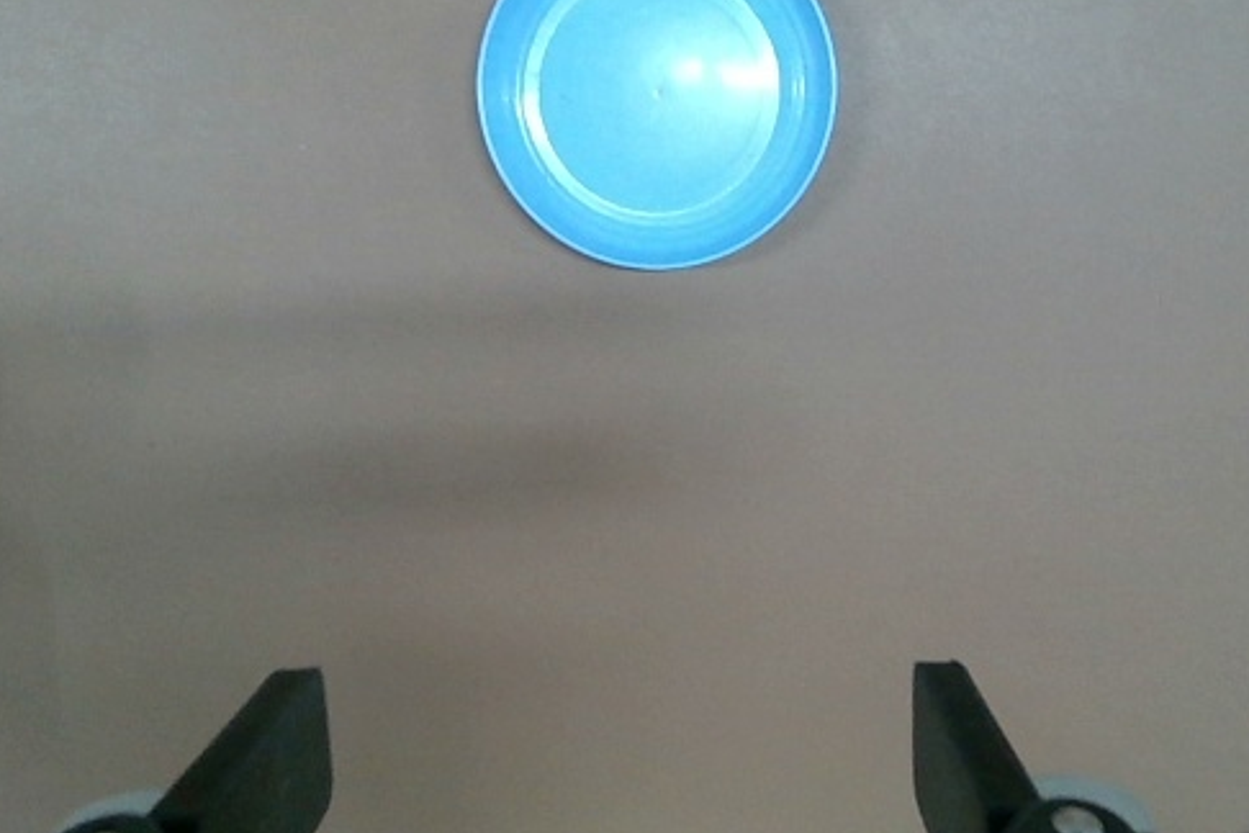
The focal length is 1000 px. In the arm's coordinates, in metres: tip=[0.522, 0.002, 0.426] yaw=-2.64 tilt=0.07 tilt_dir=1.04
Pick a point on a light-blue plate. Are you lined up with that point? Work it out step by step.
Light-blue plate: at (656, 78)
Going straight down, the gripper lands at: (702, 313)
Offset right in the image ≈ -0.024 m
Offset up in the image ≈ 0.134 m
Image right, in the arm's axes = (cos(yaw), sin(yaw)) = (cos(-2.64), sin(-2.64)) = (-0.877, -0.481)
Image up, in the arm's axes = (-sin(yaw), cos(yaw)) = (0.481, -0.877)
Move = offset right × image right + offset up × image up = -0.024 × (-0.877, -0.481) + 0.134 × (0.481, -0.877) = (0.086, -0.106) m
Goal = tip + move = (0.522, 0.002) + (0.086, -0.106) = (0.608, -0.104) m
Distance to move = √(0.086² + (-0.106)²) = 0.136 m
Lined up (within 0.02 m)? 0.136 ≥ 0.02, so no
